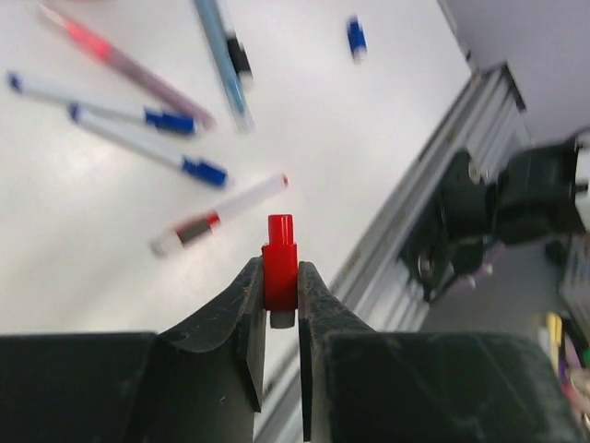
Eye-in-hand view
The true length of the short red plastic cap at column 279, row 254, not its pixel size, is 1.3 inches.
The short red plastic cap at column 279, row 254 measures 0.5 inches across.
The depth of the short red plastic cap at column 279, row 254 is 5.1 inches.
